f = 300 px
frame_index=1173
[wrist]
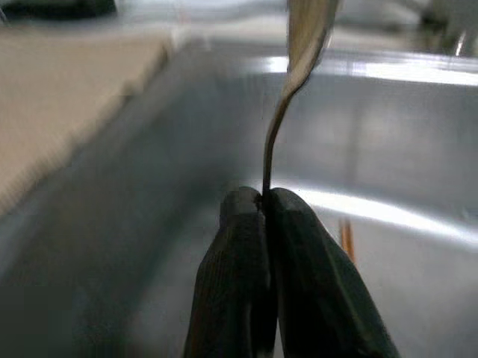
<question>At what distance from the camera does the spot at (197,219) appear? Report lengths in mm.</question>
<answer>327 mm</answer>
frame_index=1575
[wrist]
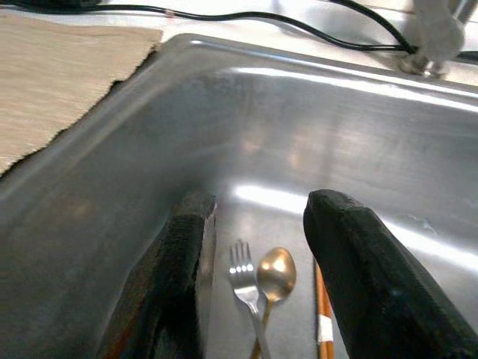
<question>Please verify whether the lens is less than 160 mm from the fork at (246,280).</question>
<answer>no</answer>
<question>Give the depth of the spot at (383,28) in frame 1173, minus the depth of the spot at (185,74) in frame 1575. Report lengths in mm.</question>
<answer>44 mm</answer>
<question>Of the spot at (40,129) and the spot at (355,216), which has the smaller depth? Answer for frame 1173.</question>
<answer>the spot at (40,129)</answer>
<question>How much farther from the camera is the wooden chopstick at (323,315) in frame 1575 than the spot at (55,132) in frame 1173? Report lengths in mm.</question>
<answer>102 mm</answer>
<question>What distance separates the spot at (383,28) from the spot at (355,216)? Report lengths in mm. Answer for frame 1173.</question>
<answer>209 mm</answer>
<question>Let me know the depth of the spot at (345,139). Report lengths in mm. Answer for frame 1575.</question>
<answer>310 mm</answer>
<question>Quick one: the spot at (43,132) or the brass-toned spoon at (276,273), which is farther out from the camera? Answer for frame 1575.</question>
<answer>the brass-toned spoon at (276,273)</answer>
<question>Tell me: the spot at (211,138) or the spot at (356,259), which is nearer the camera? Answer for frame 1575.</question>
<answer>the spot at (356,259)</answer>
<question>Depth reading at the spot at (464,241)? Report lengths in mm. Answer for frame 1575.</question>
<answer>340 mm</answer>
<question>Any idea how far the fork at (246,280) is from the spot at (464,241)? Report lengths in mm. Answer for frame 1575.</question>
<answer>252 mm</answer>
